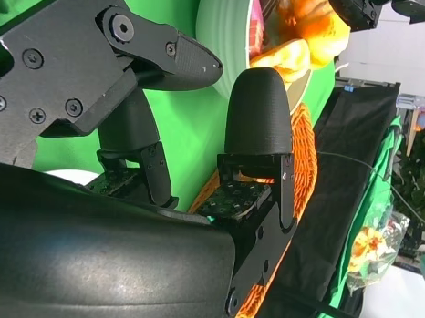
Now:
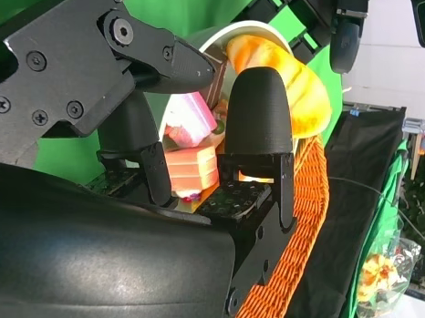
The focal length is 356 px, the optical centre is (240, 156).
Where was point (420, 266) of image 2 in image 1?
[409, 238]
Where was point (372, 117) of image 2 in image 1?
[366, 93]
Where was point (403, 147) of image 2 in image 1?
[396, 122]
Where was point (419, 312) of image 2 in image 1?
[409, 282]
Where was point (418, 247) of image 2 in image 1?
[407, 219]
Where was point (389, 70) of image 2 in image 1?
[387, 46]
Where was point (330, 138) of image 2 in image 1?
[322, 114]
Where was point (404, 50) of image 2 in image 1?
[403, 25]
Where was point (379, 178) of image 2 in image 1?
[371, 153]
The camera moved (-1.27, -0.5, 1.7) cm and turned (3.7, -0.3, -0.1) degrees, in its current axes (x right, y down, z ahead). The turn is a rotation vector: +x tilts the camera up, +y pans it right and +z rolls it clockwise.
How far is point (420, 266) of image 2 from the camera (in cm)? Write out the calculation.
In image 1: (409, 238)
Lens distortion: small
With the camera's turn undone = (409, 238) rotated by (-3.7, 0.3, 0.1) degrees = (414, 263)
Disparity in x = 414 − 420 = -6 px, too small to triangulate
Depth ≈ 115.3 cm
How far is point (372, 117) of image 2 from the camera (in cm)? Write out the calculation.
In image 1: (366, 93)
Lens distortion: small
With the camera's turn undone = (366, 93) rotated by (-3.7, 0.3, 0.1) degrees = (367, 117)
Disparity in x = 367 − 372 = -5 px, too small to triangulate
Depth ≈ 127.9 cm
